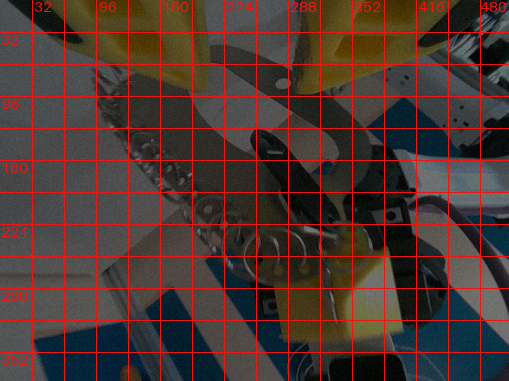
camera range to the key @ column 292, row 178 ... 12 cm
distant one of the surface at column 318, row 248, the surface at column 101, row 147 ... the surface at column 101, row 147
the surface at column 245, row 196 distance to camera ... 12 cm
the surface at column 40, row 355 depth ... 54 cm
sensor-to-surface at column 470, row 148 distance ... 41 cm
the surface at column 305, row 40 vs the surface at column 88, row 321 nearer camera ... the surface at column 305, row 40
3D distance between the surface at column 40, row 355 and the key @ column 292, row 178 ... 65 cm
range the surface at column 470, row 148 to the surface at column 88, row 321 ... 79 cm
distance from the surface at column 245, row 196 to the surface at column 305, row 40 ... 6 cm
